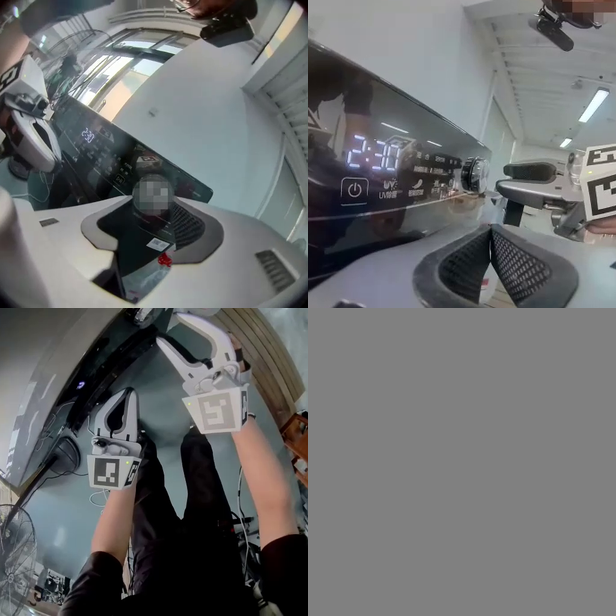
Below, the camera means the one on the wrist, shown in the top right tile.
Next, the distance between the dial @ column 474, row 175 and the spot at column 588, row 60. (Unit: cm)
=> 240.8
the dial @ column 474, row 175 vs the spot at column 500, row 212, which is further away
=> spot at column 500, row 212
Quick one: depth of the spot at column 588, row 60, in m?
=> 1.168
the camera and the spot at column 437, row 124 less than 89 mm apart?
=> No.
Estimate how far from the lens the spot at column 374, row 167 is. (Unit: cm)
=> 9.4
